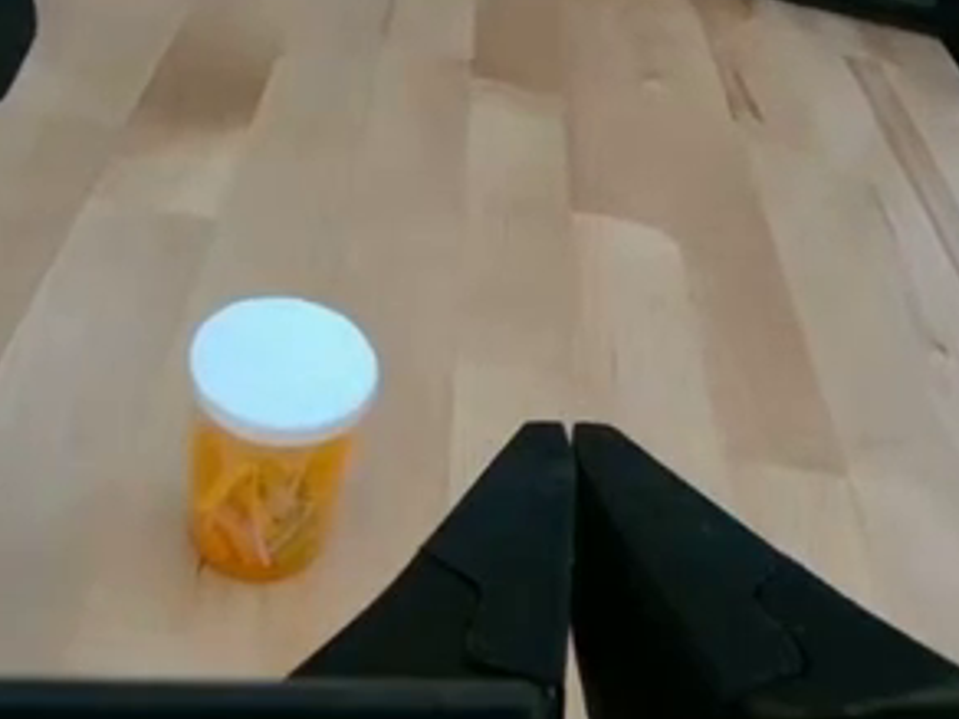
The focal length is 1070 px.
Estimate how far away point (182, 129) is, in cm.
43.8
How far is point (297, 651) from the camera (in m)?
0.272
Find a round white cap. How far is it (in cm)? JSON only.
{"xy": [284, 359], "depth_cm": 25.9}
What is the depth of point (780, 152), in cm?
55.1
